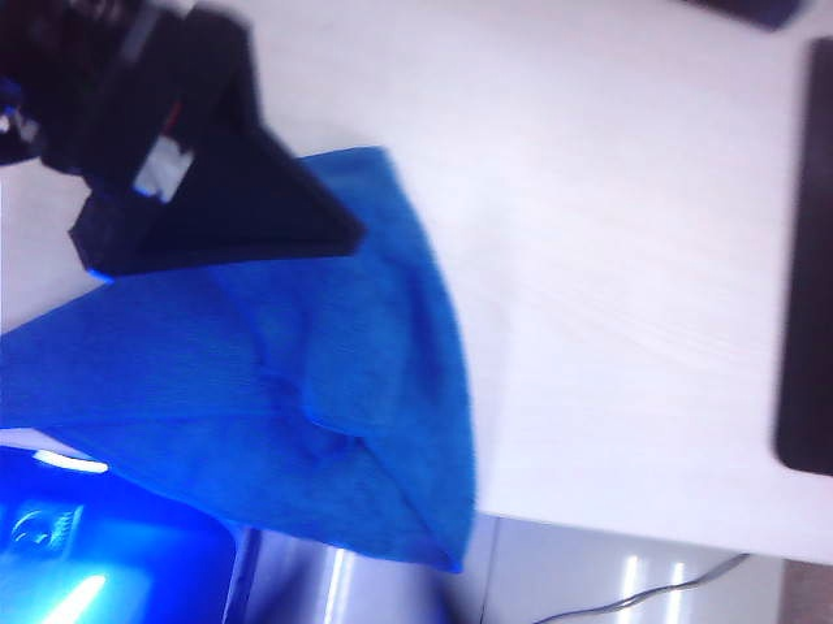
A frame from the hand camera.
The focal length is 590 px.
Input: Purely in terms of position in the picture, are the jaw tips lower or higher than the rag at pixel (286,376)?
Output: In the picture, the jaw tips appear lower than the rag at pixel (286,376).
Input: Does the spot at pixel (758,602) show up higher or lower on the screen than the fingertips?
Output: The spot at pixel (758,602) is lower in the shot.
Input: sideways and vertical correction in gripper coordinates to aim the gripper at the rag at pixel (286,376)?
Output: It's 5.7cm to the left and 8.7cm down.
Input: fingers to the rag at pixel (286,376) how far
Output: Close to 18.5cm.
